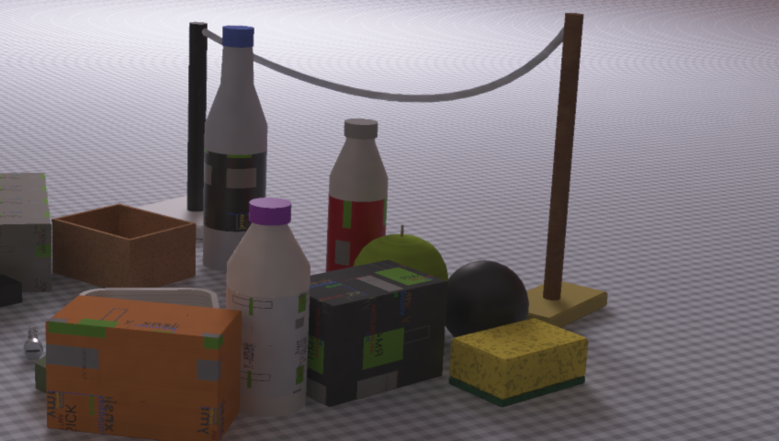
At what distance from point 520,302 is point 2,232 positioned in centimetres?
46.2

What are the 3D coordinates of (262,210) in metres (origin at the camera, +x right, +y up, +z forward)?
(-0.090, 0.007, 1.001)

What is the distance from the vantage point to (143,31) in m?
3.005

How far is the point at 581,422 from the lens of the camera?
1.042 meters

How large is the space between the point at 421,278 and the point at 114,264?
0.326 metres

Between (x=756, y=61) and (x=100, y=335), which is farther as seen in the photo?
(x=756, y=61)

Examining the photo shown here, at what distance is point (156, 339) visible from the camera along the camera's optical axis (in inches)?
37.62

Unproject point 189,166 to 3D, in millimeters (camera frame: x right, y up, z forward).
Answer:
(-212, 57, 1507)

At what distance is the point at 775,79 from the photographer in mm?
2771

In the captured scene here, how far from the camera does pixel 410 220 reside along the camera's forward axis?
158.6cm

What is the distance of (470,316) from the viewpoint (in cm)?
114.8

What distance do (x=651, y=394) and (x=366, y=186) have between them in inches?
12.33

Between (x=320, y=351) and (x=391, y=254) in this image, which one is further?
(x=391, y=254)

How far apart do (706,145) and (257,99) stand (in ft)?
3.111

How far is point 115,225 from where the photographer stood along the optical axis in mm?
1385

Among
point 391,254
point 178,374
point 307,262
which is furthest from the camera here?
point 391,254

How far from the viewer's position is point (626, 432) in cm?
102.8
